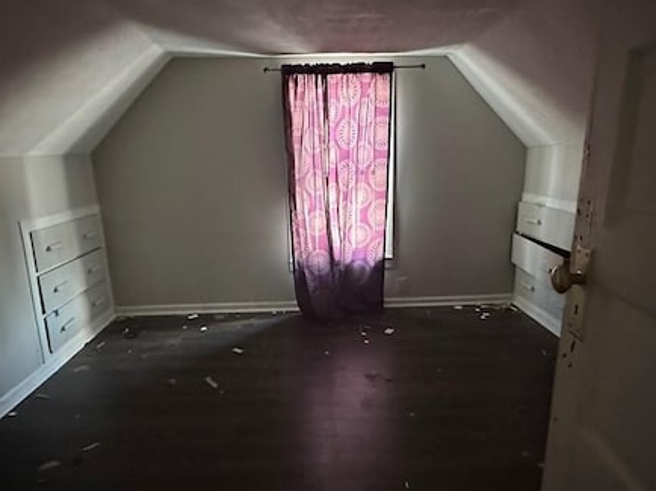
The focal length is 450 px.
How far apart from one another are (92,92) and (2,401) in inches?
70.1

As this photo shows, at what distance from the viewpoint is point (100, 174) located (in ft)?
11.7

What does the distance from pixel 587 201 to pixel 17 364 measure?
2876 millimetres

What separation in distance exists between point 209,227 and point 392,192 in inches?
60.1

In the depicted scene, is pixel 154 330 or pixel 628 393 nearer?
pixel 628 393

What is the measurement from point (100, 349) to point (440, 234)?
276 centimetres

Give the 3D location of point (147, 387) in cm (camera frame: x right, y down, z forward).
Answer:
(-107, 84, 264)

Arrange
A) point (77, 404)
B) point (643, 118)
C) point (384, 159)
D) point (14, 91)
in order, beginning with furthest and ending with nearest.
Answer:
point (384, 159), point (77, 404), point (14, 91), point (643, 118)

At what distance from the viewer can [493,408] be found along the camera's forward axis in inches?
92.1

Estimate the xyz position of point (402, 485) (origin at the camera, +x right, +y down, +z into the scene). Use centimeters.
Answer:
(30, 98, 181)

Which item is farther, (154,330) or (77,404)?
(154,330)

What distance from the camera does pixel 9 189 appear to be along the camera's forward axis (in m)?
2.55

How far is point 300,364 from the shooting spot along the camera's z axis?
2880 millimetres

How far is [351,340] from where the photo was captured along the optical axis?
3.25 m

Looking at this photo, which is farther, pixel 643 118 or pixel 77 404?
pixel 77 404

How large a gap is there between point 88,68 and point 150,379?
1.77m

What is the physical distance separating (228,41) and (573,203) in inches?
93.7

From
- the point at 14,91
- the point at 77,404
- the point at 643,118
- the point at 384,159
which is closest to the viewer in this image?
the point at 643,118

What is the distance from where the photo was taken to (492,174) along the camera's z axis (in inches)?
146

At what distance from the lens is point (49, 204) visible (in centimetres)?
293

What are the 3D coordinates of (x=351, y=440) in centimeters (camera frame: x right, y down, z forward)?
(11, 92, 210)

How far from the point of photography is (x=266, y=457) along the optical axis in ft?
6.56

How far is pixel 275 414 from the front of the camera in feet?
7.63
